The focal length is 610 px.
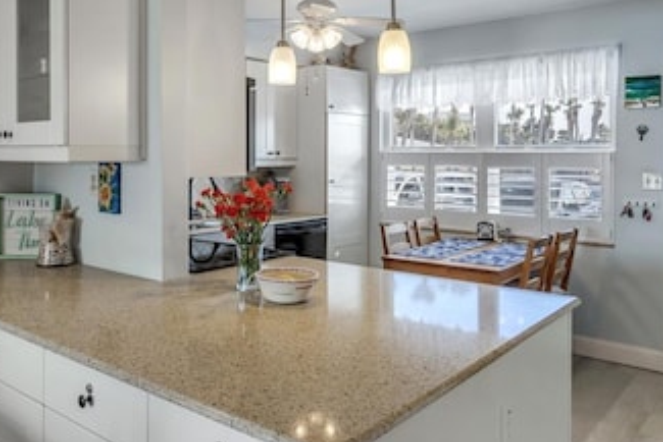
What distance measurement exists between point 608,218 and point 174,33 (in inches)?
126

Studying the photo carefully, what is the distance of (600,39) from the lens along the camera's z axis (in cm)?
408

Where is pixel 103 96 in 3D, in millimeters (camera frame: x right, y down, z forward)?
(-852, -464, 2183)

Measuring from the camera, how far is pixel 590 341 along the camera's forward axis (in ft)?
14.2

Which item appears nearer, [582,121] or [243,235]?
[243,235]

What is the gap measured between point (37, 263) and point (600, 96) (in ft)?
11.8

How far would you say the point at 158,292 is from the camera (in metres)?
2.17

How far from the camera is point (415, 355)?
60.4 inches

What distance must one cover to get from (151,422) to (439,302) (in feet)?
3.44

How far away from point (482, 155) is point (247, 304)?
10.2 feet

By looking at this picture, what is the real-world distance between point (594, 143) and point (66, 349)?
370 cm

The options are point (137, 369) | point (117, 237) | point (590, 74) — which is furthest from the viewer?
point (590, 74)

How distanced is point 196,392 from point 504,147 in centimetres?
374

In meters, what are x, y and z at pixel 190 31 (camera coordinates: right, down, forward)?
(-0.56, -0.76, 2.34)

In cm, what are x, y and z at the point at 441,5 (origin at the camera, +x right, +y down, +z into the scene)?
(73, -146, 403)

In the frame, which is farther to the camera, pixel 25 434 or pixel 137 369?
pixel 25 434

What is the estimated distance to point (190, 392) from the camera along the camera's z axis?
1290 millimetres

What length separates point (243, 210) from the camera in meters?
2.06

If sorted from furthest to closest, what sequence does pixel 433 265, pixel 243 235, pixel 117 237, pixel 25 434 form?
pixel 433 265, pixel 117 237, pixel 243 235, pixel 25 434

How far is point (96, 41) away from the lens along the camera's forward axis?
214 cm

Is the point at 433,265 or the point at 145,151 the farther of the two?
the point at 433,265

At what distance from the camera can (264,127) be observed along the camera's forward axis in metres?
4.57

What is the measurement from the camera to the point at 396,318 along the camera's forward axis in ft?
6.13
